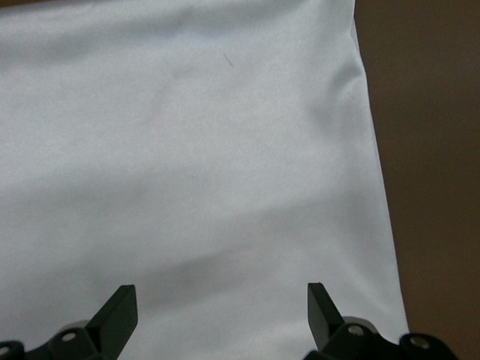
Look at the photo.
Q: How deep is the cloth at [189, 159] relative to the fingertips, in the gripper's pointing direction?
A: about 3.0 inches
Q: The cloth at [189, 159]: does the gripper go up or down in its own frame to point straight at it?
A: up
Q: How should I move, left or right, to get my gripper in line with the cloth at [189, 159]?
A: left
